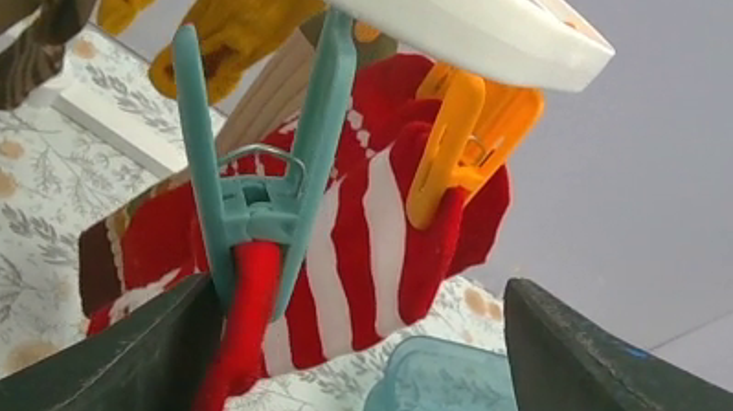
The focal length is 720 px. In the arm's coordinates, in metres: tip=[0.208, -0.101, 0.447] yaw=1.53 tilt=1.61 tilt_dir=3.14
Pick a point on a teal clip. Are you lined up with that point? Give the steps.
Teal clip: at (241, 206)
Going straight down, the gripper lands: below the picture
Gap right in the picture ≈ -0.030 m
Gap up in the picture ≈ 0.008 m
Picture right, in the arm's axes = (cos(yaw), sin(yaw)) = (cos(1.53), sin(1.53)) = (0.041, 0.999)
Picture up, in the arm's axes = (-sin(yaw), cos(yaw)) = (-0.999, 0.041)
Move = gap right * picture right + gap up * picture up = -0.030 * (0.041, 0.999) + 0.008 * (-0.999, 0.041) = (-0.009, -0.030) m
New position = tip + move = (0.208, -0.101) + (-0.009, -0.030) = (0.199, -0.131) m
Length of the move = sqrt((-0.009)^2 + (-0.030)^2) = 0.031 m
Lined up (within 0.02 m)? 0.031 >= 0.02, so no
